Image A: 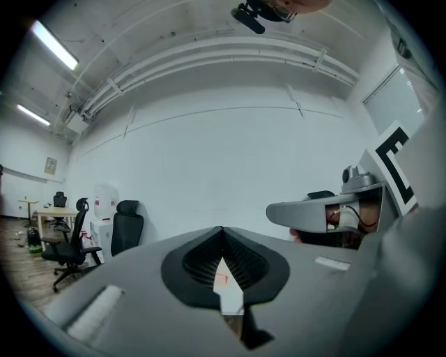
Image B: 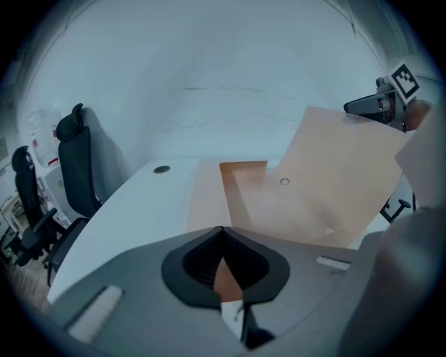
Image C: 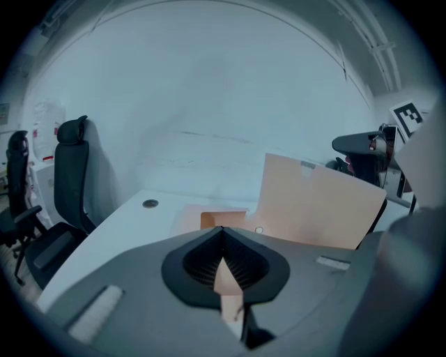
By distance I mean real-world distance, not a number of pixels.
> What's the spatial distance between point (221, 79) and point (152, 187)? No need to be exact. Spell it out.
sixty-seven centimetres
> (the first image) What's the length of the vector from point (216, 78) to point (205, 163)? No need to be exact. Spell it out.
one hundred forty-eight centimetres
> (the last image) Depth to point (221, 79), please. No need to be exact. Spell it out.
forty centimetres
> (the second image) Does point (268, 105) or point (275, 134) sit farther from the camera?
point (275, 134)
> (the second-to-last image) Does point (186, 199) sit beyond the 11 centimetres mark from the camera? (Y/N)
Y
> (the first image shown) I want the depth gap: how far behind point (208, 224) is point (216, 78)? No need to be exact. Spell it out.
forty-two centimetres
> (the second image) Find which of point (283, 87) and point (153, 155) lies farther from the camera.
point (153, 155)
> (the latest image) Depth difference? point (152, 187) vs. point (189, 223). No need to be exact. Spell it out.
twenty-three centimetres
